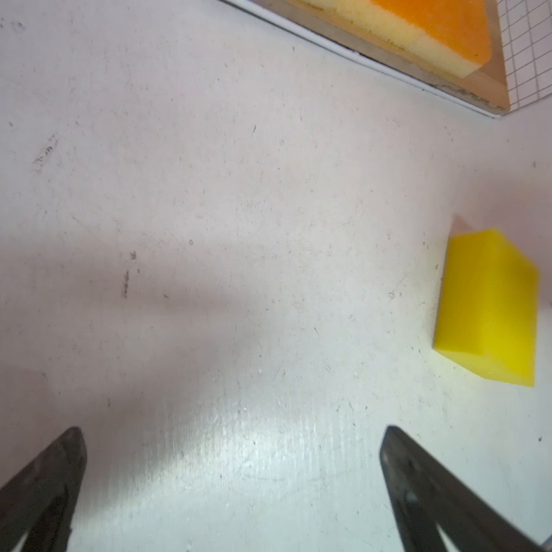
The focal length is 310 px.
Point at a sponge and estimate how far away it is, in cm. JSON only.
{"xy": [488, 306], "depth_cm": 19.8}
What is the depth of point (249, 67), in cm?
16.2
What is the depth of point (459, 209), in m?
0.246
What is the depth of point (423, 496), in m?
0.074
